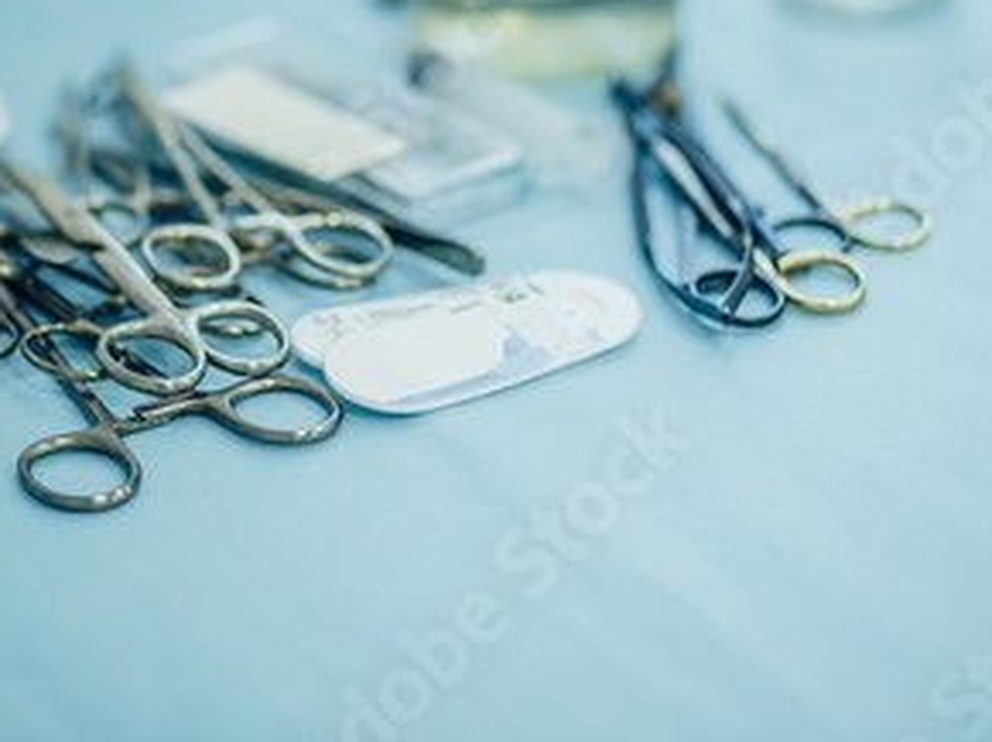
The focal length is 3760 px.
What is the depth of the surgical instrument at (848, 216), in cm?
96.4
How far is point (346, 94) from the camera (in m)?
1.002
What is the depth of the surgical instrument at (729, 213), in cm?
94.7
